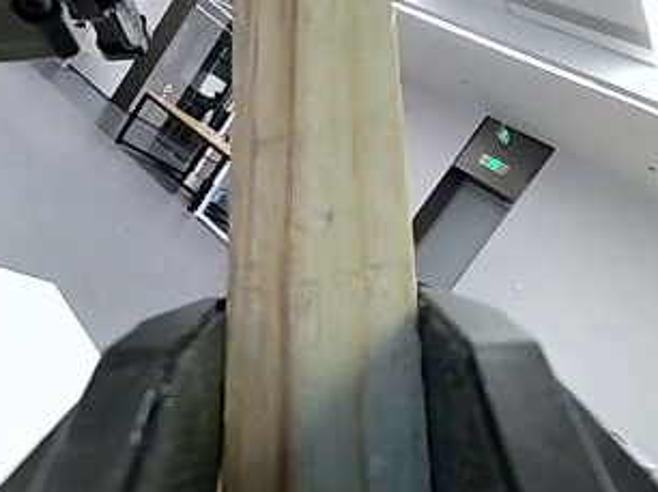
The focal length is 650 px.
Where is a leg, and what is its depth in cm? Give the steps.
Pixel: (310, 211)
Edges: (231, 244), (411, 244)
Size in the image = 411 - 231 = 180 px
Real size ~ 2.7 cm
Depth = focal length * real size / size in the image = 650 * 2.7 / 180 = 9.8 cm
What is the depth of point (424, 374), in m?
0.091
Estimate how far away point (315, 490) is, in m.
0.087
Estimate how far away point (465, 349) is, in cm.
7.5
